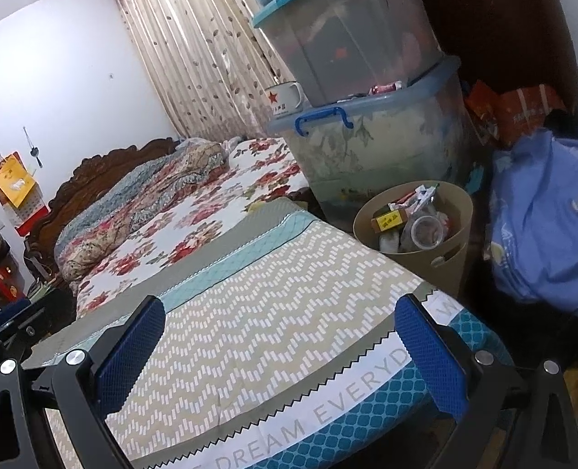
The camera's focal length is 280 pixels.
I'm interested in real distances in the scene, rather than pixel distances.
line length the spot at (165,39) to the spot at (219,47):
2 ft
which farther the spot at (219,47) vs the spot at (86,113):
the spot at (86,113)
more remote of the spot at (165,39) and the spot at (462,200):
the spot at (165,39)
